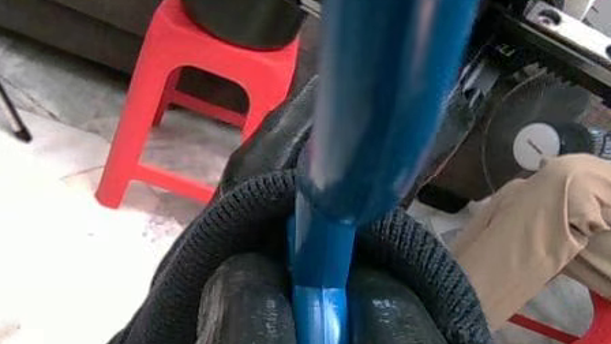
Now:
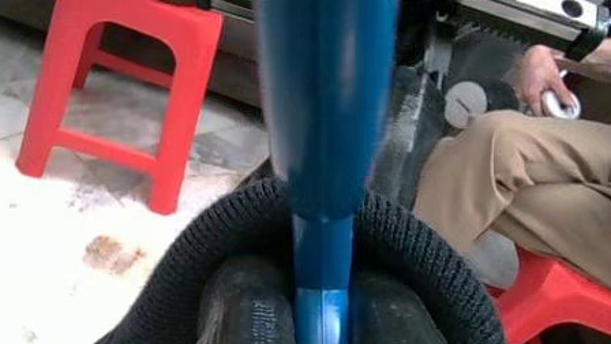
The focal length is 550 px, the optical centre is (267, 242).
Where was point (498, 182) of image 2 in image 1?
[572, 226]
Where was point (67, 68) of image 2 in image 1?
[148, 107]
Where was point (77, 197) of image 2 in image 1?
[149, 228]
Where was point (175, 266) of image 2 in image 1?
on the gripper
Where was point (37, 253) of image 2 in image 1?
[111, 280]
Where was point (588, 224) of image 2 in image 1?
out of view
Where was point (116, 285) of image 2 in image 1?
hidden
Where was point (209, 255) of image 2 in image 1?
on the gripper
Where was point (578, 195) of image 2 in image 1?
out of view
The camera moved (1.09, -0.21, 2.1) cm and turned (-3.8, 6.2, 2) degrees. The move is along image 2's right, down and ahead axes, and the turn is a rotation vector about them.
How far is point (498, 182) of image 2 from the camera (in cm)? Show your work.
Match in image 1: (572, 226)
Lens distortion: small
Without the rotation = (572, 226) rotated by (3.8, -6.2, -2) degrees = (498, 182)
Disparity in x = 498 − 498 = 0 px, too small to triangulate
Depth by eye ≈ 87.3 cm
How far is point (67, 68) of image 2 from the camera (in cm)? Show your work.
Match in image 1: (148, 107)
Lens distortion: small
Without the rotation = (148, 107) rotated by (3.8, -6.2, -2) degrees = (75, 68)
Disparity in x = 75 − 67 = 8 px, too small to triangulate
Depth by eye ≈ 100.5 cm
